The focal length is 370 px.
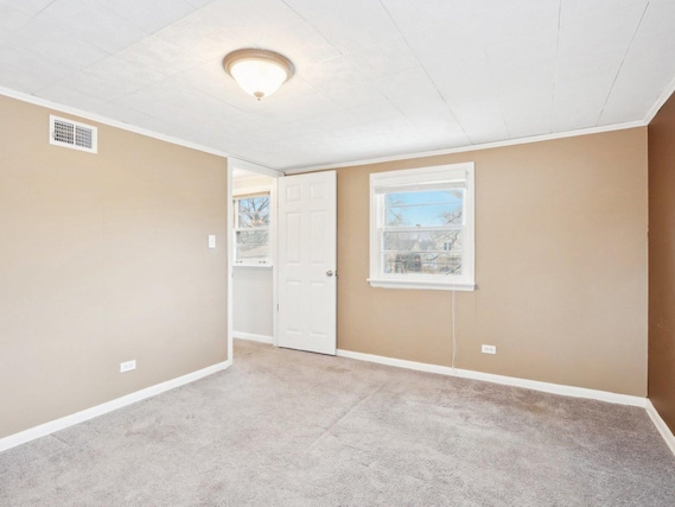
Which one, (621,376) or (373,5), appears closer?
(373,5)

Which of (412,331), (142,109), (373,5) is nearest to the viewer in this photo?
(373,5)

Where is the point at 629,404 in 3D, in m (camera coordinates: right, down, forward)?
(2.47, 1.28, 3.18)

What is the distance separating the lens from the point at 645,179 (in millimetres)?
3123

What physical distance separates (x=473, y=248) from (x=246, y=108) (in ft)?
8.40

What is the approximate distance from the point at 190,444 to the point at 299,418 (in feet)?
2.64

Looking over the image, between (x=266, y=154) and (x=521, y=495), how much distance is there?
145 inches

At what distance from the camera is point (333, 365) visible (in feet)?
13.9

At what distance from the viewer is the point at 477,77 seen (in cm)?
232

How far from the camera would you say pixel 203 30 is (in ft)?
5.88

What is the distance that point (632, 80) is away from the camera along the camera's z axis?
237 centimetres

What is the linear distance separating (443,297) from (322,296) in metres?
1.47

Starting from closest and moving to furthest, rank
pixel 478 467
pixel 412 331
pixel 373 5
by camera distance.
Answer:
pixel 373 5 < pixel 478 467 < pixel 412 331

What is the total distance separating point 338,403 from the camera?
3.19 m

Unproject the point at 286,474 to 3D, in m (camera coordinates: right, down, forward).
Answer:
(-0.30, 1.29, 2.17)

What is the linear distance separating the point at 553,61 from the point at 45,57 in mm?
2868

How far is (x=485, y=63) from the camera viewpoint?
2.15 metres

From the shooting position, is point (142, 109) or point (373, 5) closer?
point (373, 5)

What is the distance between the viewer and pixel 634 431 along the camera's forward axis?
2704 mm

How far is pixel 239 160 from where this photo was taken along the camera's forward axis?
4.28 meters

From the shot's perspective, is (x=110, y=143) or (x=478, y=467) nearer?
(x=478, y=467)

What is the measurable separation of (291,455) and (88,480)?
3.80ft

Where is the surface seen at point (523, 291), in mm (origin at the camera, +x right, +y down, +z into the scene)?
(1793, 367, 3600)
